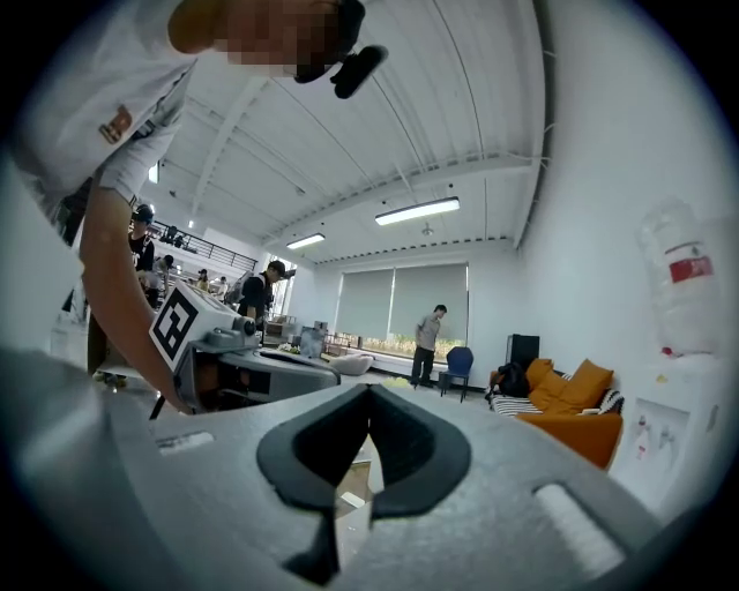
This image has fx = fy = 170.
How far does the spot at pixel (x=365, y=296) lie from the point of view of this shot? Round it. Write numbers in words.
Four hundred sixty-two centimetres.
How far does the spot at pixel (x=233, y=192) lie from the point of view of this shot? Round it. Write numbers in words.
Two hundred thirty-four centimetres.
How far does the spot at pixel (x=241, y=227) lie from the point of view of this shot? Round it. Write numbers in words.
Three hundred fifty-one centimetres.
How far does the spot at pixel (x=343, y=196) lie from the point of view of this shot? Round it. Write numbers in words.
Two hundred fifty-six centimetres.
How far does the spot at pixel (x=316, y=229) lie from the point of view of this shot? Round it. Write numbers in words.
Three hundred fifty-two centimetres.
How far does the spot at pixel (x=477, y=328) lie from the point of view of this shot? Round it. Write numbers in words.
Three hundred two centimetres.
